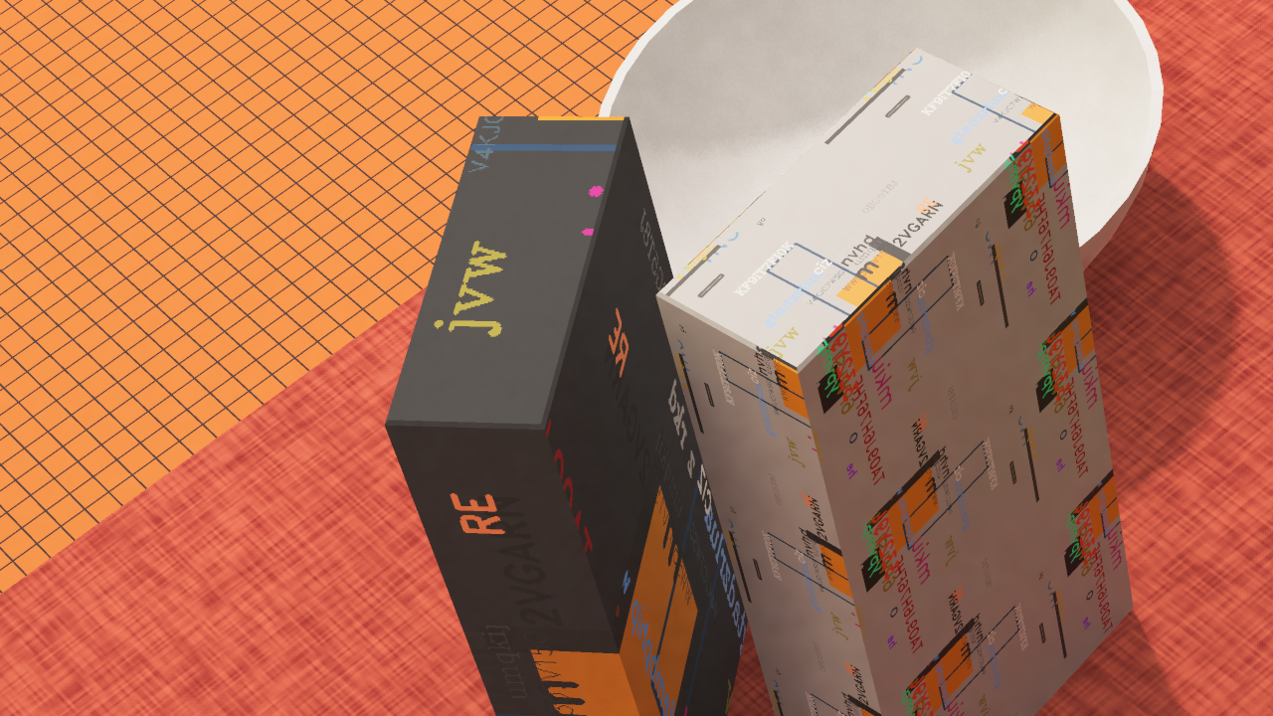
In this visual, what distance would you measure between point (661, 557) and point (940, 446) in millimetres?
80

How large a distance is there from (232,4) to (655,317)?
1400 mm

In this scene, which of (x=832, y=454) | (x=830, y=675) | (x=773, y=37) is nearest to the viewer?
(x=832, y=454)

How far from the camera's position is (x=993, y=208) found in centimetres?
74.3

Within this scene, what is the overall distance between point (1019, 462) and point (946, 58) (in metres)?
0.22

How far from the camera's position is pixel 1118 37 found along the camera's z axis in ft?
3.12

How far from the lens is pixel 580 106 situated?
2048 millimetres

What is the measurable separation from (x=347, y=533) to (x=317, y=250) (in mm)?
1083

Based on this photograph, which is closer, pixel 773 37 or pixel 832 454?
pixel 832 454

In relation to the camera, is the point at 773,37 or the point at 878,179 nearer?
the point at 878,179

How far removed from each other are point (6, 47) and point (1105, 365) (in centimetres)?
136.7

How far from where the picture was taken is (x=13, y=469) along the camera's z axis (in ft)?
6.39

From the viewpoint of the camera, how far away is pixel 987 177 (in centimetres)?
73.8

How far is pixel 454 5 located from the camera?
212.7 centimetres

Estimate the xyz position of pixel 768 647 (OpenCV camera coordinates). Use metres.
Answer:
(0.030, 0.067, 0.821)

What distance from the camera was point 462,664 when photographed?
2.967 feet

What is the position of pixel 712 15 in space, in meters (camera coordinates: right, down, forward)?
(0.021, -0.095, 0.985)

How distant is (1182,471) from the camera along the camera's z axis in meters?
0.90

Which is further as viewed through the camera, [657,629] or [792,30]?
[792,30]

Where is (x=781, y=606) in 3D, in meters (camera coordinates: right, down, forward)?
(0.033, 0.056, 0.799)

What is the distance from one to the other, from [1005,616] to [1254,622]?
0.08 meters

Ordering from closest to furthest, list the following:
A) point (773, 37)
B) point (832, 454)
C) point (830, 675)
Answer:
point (832, 454)
point (830, 675)
point (773, 37)

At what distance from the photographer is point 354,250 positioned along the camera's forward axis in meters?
2.01
